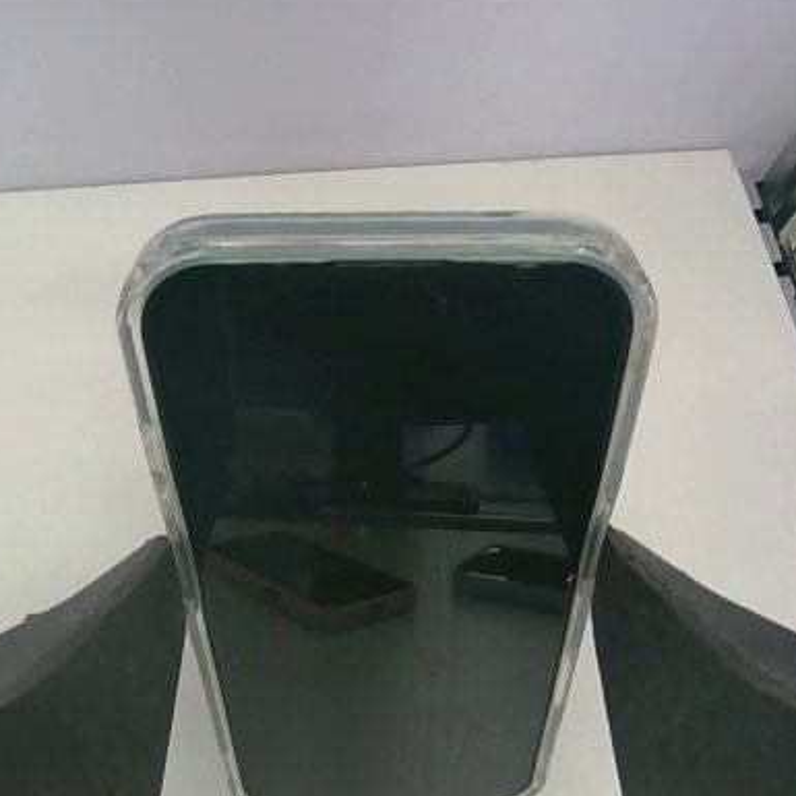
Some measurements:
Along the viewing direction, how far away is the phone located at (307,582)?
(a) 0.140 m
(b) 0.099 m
(a) 0.140 m
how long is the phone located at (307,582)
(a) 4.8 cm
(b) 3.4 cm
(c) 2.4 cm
(b) 3.4 cm
